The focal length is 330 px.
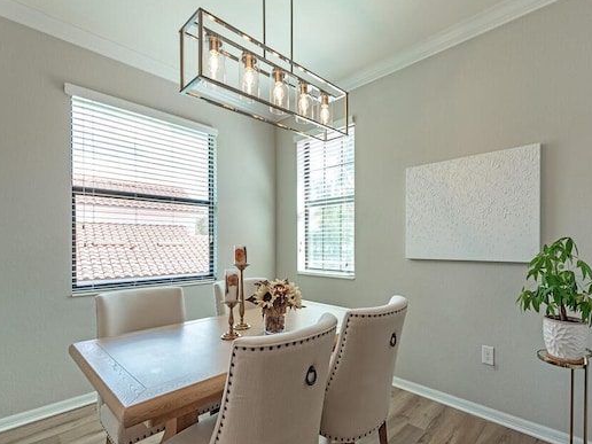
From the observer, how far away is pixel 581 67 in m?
1.84

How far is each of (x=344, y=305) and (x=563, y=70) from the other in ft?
7.70

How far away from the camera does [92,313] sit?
258 centimetres

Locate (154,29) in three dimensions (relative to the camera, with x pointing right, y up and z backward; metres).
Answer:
(-1.02, 1.39, -2.57)

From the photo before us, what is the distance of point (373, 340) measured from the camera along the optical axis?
1.30m

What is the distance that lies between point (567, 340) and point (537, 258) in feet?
1.37

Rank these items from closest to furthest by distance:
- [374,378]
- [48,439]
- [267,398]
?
[267,398] < [374,378] < [48,439]

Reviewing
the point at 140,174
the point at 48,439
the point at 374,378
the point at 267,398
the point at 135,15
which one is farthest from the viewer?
the point at 140,174

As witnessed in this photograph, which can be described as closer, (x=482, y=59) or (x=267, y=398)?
(x=267, y=398)

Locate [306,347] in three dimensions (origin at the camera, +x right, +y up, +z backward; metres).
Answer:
(0.03, -0.37, -0.94)

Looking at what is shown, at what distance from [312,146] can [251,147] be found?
26.1 inches

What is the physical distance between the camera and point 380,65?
2.82 m

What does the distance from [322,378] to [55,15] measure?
291 cm

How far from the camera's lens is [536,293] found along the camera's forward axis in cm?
157

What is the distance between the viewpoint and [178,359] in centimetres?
136

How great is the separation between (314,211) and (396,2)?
1.90 meters

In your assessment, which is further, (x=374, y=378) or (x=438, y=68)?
(x=438, y=68)

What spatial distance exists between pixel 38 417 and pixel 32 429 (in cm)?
13

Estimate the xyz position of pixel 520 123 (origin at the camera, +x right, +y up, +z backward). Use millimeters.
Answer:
(1450, 632, -2048)

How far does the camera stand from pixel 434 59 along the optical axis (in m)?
2.51

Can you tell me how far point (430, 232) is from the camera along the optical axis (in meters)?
2.41

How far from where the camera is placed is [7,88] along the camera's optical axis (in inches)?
91.9

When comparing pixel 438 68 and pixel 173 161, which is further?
pixel 173 161
